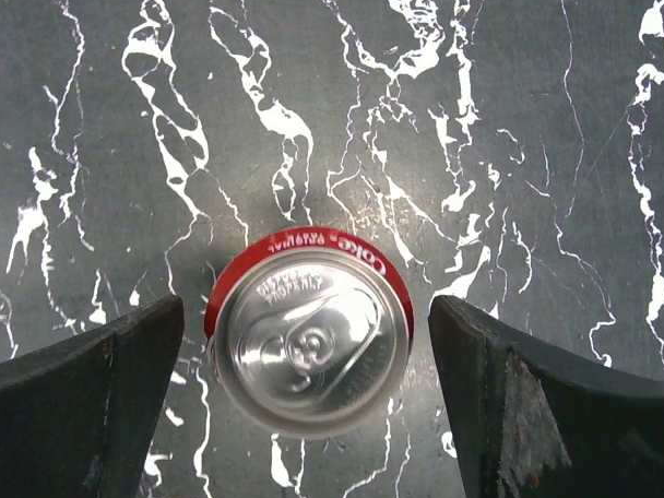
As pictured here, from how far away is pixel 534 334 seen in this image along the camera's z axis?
24.6 centimetres

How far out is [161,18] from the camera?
0.218 metres

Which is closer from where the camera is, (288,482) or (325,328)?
(325,328)

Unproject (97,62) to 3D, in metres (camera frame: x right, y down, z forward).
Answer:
(-0.119, -0.095, 0.217)

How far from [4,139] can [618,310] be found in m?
0.348

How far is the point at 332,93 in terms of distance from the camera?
0.749ft

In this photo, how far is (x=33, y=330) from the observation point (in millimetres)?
221

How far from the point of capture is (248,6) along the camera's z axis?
0.222 m

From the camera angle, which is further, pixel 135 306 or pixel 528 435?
pixel 135 306

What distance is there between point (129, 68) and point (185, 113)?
3.5 centimetres

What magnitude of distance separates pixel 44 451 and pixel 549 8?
0.289 m

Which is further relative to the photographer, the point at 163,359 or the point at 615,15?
the point at 615,15

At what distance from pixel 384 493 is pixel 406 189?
17.3 centimetres

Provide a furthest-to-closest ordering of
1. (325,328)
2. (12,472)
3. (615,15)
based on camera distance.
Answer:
(615,15), (325,328), (12,472)

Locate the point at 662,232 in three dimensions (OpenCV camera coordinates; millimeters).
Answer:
(194, -10, 250)

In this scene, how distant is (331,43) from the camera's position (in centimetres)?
22.7

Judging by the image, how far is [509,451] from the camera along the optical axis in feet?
0.293

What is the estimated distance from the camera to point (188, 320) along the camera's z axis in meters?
0.228

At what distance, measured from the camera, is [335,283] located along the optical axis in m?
0.117

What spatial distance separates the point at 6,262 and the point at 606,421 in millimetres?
260

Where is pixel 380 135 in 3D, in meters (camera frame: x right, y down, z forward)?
(0.026, -0.061, 0.232)

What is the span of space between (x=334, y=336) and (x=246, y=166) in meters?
0.136

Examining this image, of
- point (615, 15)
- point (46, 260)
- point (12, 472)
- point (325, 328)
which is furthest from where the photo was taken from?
point (615, 15)
